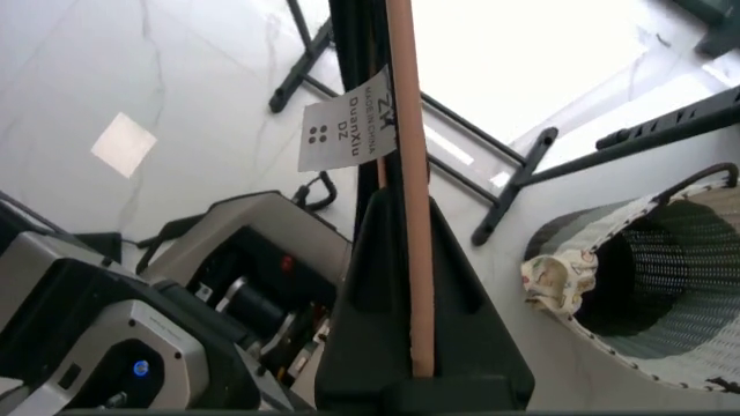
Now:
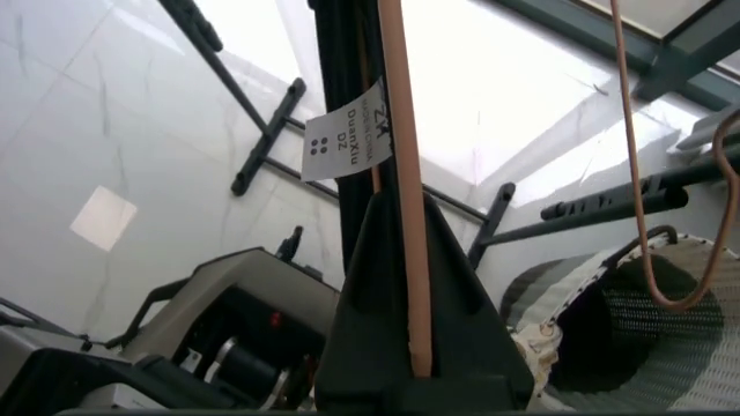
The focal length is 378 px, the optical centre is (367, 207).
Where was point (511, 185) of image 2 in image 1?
[554, 130]
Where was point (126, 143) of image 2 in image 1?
[165, 48]
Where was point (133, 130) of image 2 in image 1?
[173, 34]
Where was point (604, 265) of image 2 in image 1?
[654, 200]
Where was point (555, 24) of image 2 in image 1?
out of view
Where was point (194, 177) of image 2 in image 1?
[232, 89]
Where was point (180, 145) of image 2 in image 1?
[220, 55]
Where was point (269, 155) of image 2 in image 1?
[310, 74]
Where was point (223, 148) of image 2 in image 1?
[263, 63]
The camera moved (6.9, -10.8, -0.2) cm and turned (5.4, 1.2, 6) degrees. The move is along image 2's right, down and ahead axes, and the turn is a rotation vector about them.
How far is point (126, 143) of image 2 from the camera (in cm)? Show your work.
Match in image 1: (165, 48)
Lens distortion: small
With the camera's turn undone = (165, 48) rotated by (-5.4, -1.2, -6) degrees = (148, 108)
Parallax in y = 108 - 143 = -35 px
Pixels from centre = 108 - 207 = -99 px
Depth = (focal length · move down - pixels from centre · move ahead) / parallax = (378 · (-10.8) - (-99) · (-0.2)) / (-35) = (-4082.4 - 19.8) / (-35) = -4102.2 / (-35) = 117.2 cm
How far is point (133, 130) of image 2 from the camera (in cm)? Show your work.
Match in image 1: (173, 34)
Lens distortion: small
With the camera's turn undone = (173, 34) rotated by (-5.4, -1.2, -6) degrees = (155, 94)
Parallax in y = 94 - 130 = -36 px
Pixels from centre = 94 - 207 = -113 px
Depth = (focal length · move down - pixels from centre · move ahead) / parallax = (378 · (-10.8) - (-113) · (-0.2)) / (-36) = (-4082.4 - 22.6) / (-36) = -4105 / (-36) = 114.0 cm
